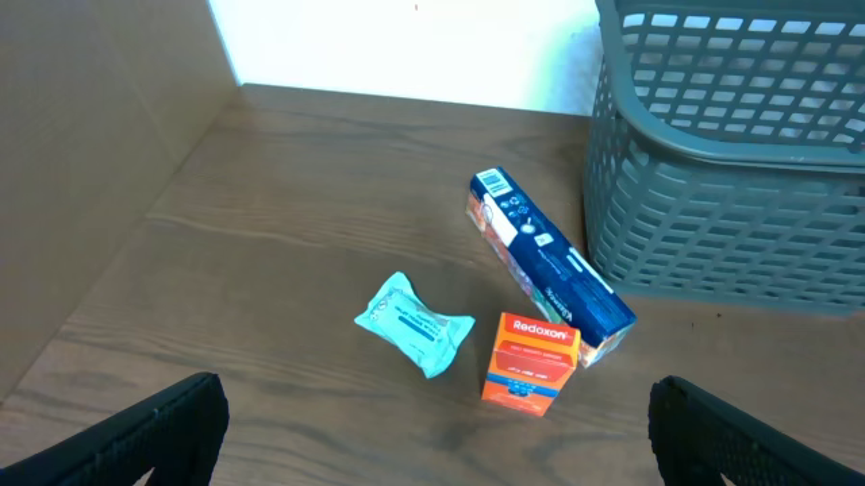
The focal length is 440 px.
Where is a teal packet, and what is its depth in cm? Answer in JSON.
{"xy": [427, 332], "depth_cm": 48.7}
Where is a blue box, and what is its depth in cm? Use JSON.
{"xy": [577, 303], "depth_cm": 46.9}
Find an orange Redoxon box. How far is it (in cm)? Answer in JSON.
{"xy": [535, 351], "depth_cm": 36.3}
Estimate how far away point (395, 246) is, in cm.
60.6
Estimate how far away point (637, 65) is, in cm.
54.8
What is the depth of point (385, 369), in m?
0.50
